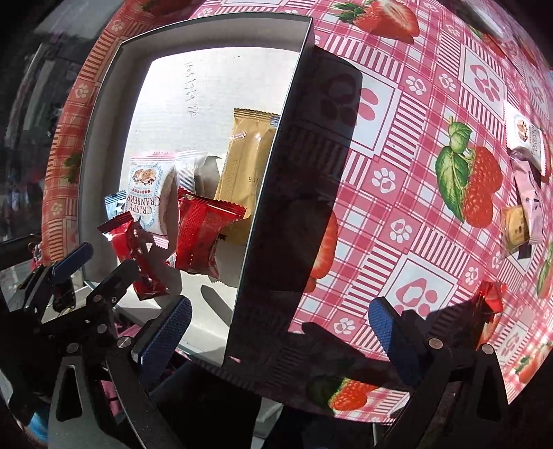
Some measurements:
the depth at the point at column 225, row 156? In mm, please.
Along the camera's viewing axis, the point at column 225, row 156 is 157 mm out.
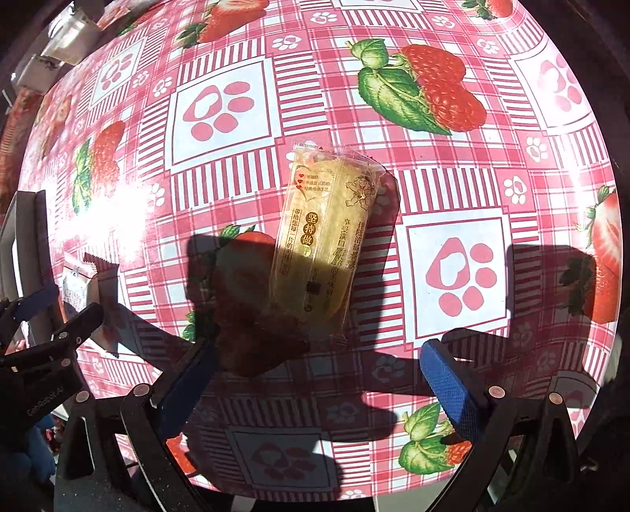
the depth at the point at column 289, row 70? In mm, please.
Along the camera's viewing axis, the point at column 289, row 70 is 103 mm out.
